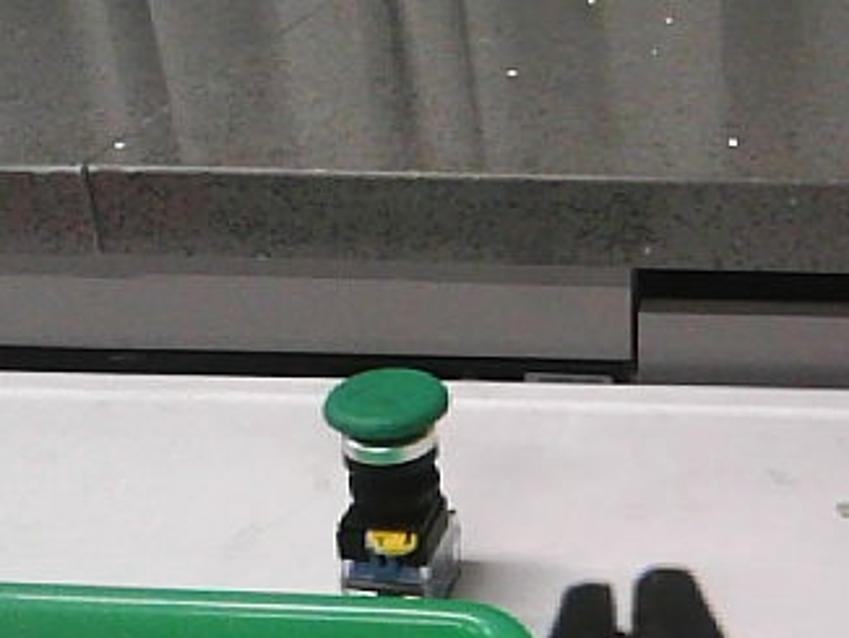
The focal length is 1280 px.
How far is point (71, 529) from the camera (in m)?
0.467
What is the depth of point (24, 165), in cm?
52.9
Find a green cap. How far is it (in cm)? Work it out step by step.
Pixel: (391, 404)
Edge pixels: (324, 406), (446, 406)
Apparent size = 446 - 324 = 122 px
Physical size ≈ 3.7 cm
Depth = focal length * physical size / apparent size = 1280 * 3.7 / 122 = 38.8 cm
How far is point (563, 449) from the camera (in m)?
0.511
